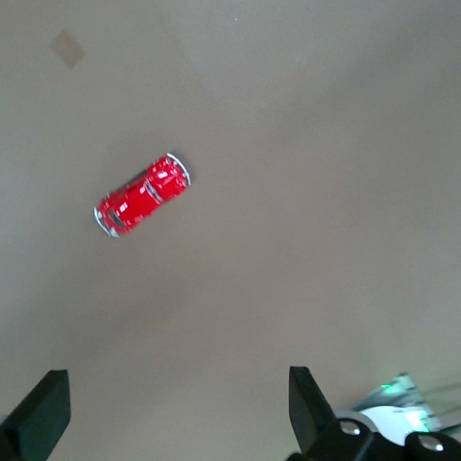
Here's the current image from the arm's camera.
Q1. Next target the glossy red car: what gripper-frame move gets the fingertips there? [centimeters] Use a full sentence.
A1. Your fingertips get to the glossy red car if you move the hand 7.8 cm to the left, 7.1 cm up and 26.0 cm forward.

